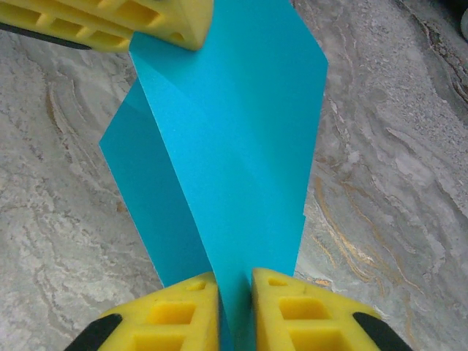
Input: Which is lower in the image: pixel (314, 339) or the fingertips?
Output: Pixel (314, 339).
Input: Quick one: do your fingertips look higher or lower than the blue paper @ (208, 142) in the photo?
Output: Lower.
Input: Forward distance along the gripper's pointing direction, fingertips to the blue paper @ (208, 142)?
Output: About 1.6 cm.
